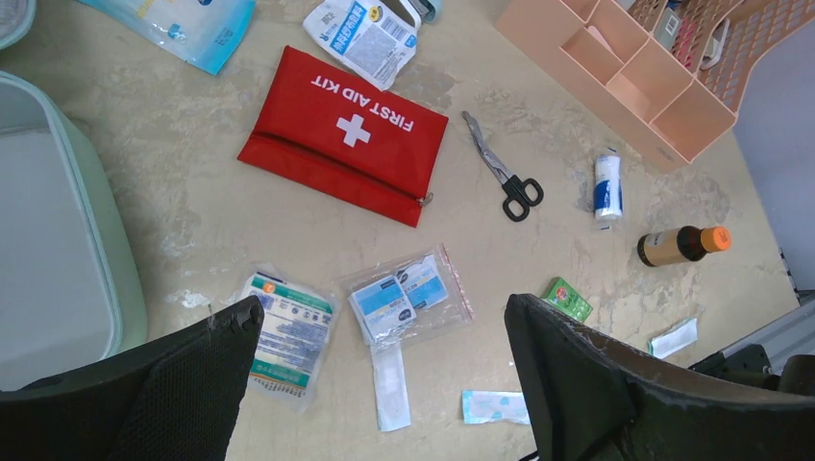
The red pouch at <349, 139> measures 12.6 cm across.
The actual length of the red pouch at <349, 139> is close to 18.1 cm.
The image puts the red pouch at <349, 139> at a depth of 41.5 cm.
